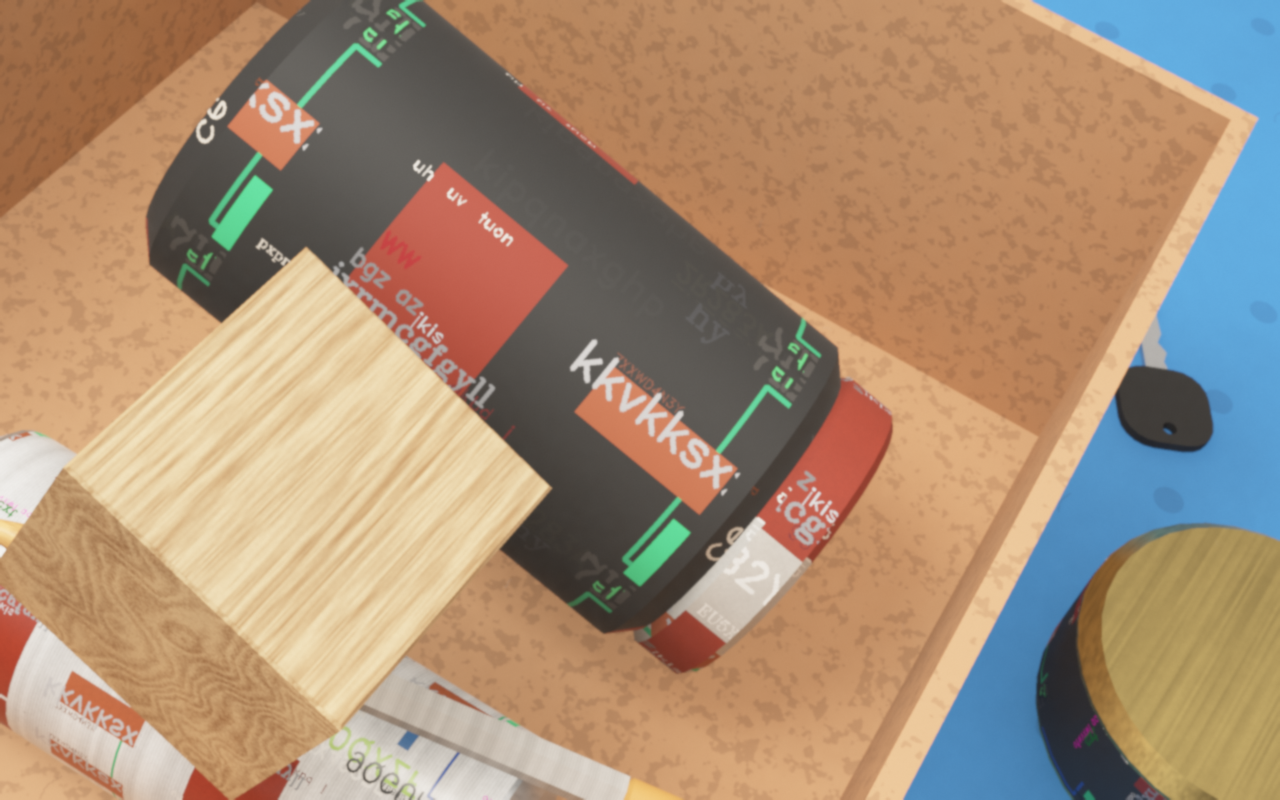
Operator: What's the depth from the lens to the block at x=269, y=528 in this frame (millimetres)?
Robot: 313
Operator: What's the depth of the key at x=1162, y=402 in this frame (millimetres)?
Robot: 533
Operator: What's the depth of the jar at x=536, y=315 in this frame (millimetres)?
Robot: 388
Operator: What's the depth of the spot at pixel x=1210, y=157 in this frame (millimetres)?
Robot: 418
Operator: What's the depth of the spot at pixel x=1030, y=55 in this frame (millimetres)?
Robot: 440
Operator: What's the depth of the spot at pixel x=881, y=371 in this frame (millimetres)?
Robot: 519
